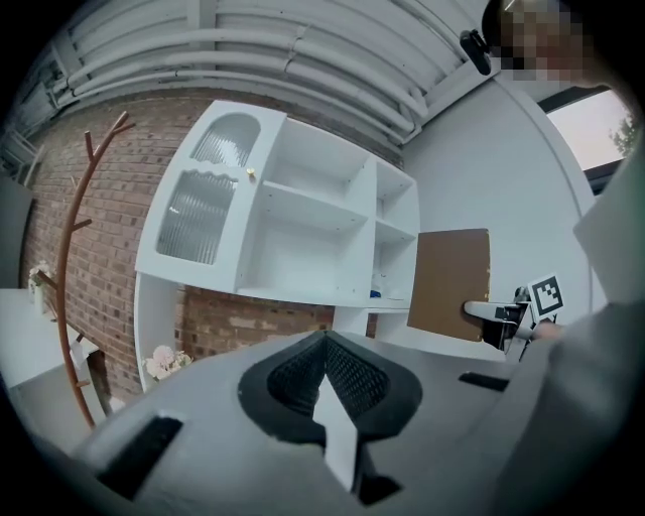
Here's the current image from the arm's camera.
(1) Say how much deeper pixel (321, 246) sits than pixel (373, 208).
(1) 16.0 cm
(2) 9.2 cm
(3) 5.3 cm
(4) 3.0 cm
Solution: (1) 16.0 cm
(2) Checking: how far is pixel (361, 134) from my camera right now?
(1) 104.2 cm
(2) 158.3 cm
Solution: (1) 104.2 cm
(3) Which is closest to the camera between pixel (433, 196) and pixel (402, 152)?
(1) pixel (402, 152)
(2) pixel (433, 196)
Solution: (2) pixel (433, 196)
